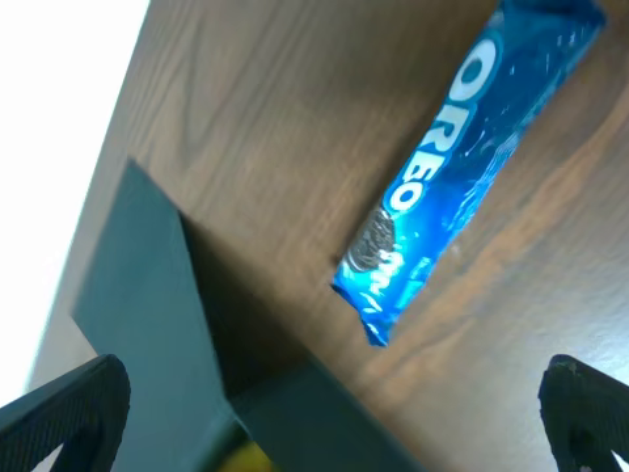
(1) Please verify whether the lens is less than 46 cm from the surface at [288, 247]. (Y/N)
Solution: Y.
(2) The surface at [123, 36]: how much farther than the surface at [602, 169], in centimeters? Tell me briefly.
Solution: Something like 17.6 cm.
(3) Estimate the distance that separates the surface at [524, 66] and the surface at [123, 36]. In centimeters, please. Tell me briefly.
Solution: Straight line: 33.2 cm.
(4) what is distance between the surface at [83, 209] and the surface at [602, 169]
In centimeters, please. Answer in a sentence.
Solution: It comes to 43.8 cm.
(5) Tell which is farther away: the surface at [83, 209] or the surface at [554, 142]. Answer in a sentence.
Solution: The surface at [83, 209] sits farther back.
